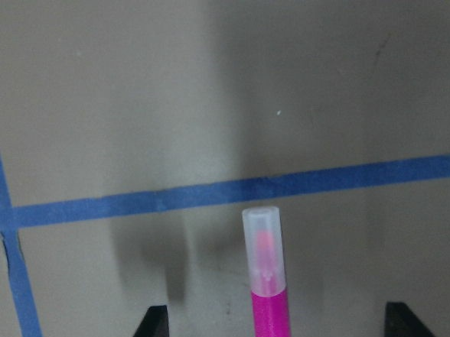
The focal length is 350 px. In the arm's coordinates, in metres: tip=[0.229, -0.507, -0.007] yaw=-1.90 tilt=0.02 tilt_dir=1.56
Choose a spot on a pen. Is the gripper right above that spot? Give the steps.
Pen: pixel (261, 221)
Going straight down, the gripper lands at: (274, 311)
Offset right in the image ≈ -0.005 m
Offset up in the image ≈ 0.043 m
Image right, in the arm's axes = (cos(yaw), sin(yaw)) = (cos(-1.90), sin(-1.90)) = (-0.323, -0.946)
Image up, in the arm's axes = (-sin(yaw), cos(yaw)) = (0.946, -0.323)
Move = offset right × image right + offset up × image up = -0.005 × (-0.323, -0.946) + 0.043 × (0.946, -0.323) = (0.042, -0.009) m
Target = tip + move = (0.229, -0.507) + (0.042, -0.009) = (0.271, -0.516) m
Length of the move = √(0.042² + (-0.009)²) = 0.043 m
Lined up (within 0.02 m)? 0.043 ≥ 0.02, so no
